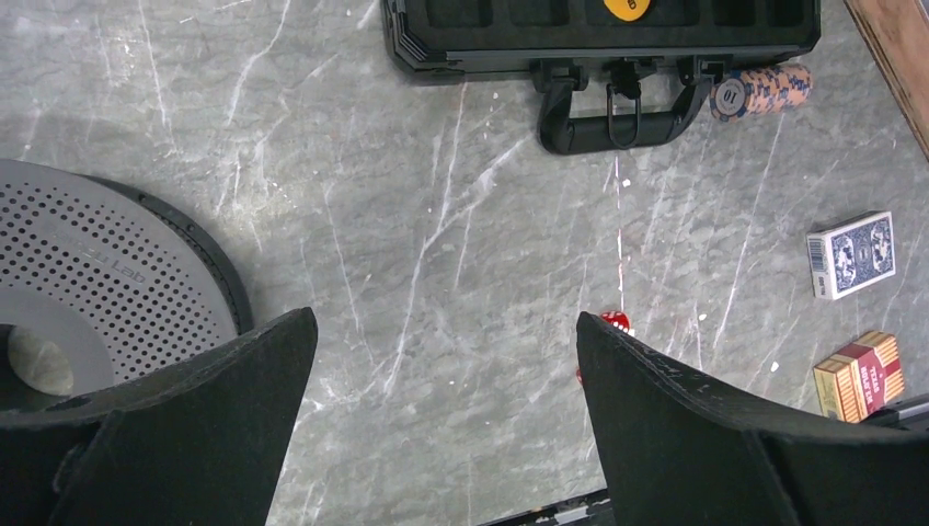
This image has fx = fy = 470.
Is the gripper going to be short of the black case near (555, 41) even after moving 0.1 m in the direction it points? Yes or no? -> Yes.
Say whether the black case is left of the gripper. Yes or no? -> No.
How far is the grey perforated disc laterally from where the fingertips are? -> Left 0.159 m.
Compute the distance along the gripper's forward axis from the finger tips to the grey perforated disc. -> 0.048 m.
